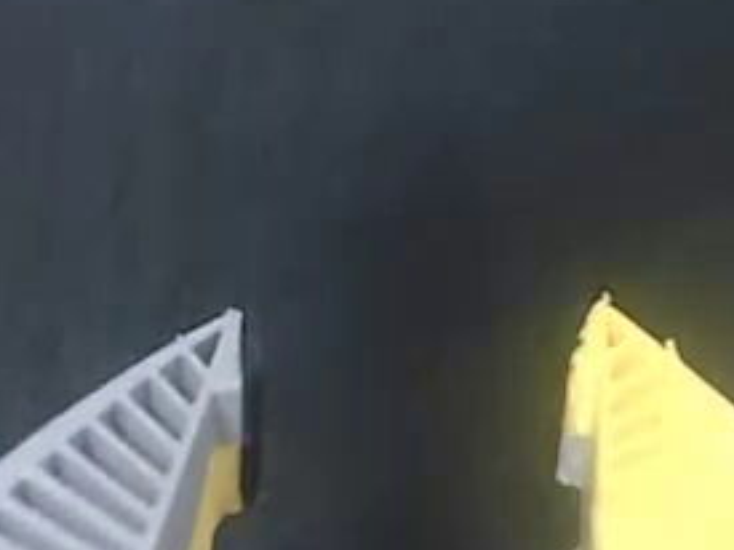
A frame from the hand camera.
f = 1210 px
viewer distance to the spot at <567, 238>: 183 mm.
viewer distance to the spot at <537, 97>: 184 mm.
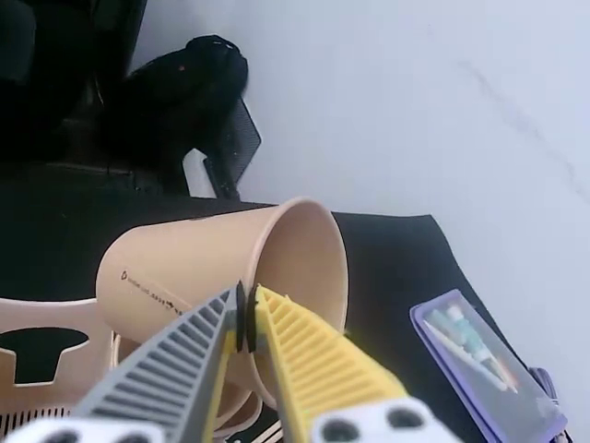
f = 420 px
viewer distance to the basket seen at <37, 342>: 361 mm.
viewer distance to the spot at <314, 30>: 1053 mm.
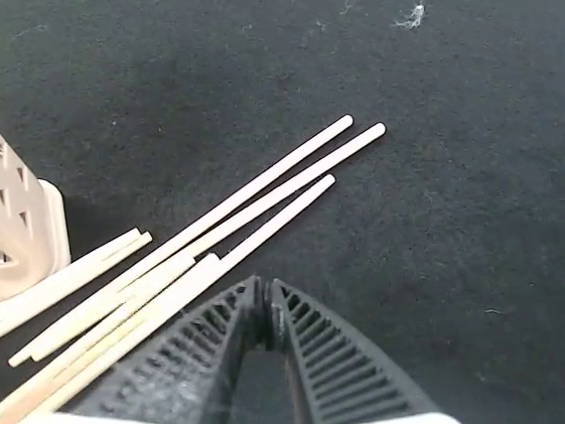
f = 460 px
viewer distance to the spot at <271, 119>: 241 mm.
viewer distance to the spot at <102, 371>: 184 mm.
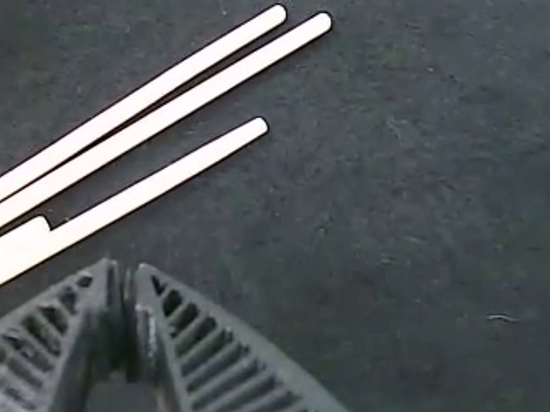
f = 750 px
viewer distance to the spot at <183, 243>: 200 mm.
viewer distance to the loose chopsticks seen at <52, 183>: 202 mm.
